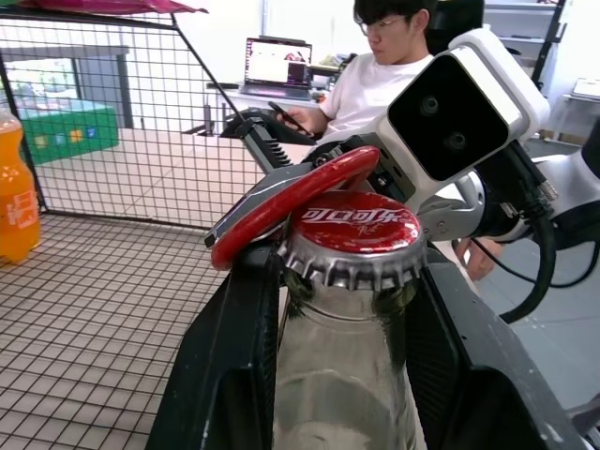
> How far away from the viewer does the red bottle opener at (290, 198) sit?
7.9 centimeters.
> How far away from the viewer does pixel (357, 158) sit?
8.1 centimeters.
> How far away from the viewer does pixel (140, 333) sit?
26.6 centimeters.
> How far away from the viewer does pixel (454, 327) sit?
6.3 centimeters.
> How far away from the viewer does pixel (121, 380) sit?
22.9 centimeters.
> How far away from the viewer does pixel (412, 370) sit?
7.8 centimeters.
